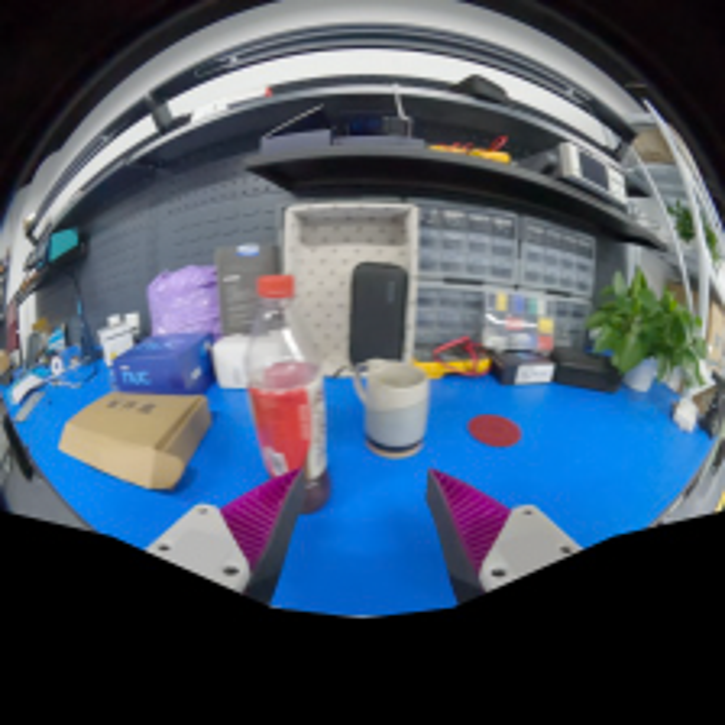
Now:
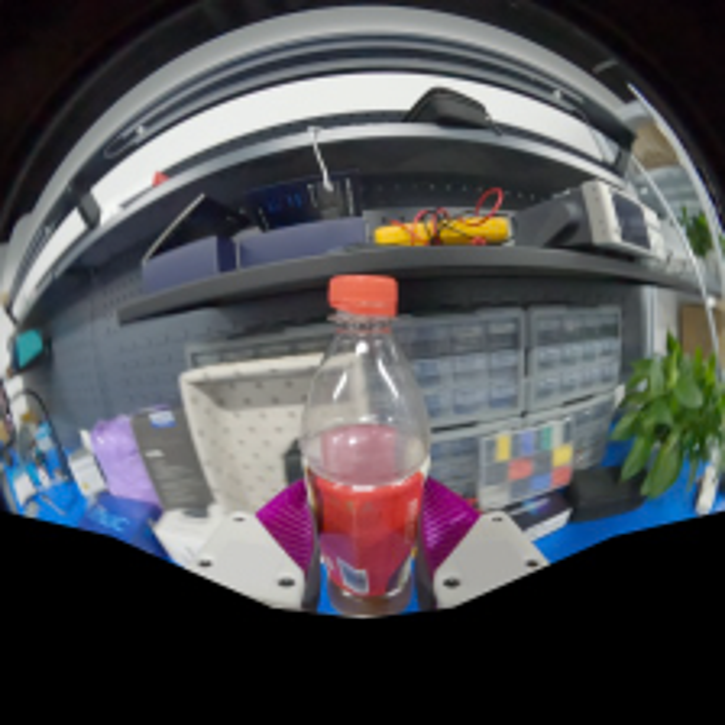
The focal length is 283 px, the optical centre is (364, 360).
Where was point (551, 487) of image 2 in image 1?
[538, 347]
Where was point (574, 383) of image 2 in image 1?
[555, 277]
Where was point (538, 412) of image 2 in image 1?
[527, 288]
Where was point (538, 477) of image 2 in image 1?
[528, 334]
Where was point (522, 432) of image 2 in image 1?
[515, 293]
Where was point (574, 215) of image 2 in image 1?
[553, 160]
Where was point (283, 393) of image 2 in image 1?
[353, 235]
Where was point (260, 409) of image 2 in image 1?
[333, 245]
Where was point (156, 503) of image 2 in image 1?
[214, 330]
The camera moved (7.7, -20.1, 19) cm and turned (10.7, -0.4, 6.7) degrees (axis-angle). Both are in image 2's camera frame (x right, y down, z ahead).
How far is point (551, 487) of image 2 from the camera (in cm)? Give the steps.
Same point in image 1: (538, 347)
Lens distortion: too large to triangulate
Depth by eye ≈ 39.1 cm
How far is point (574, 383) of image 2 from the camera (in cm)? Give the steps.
Same point in image 1: (555, 277)
Lens distortion: too large to triangulate
Depth by eye ≈ 42.0 cm
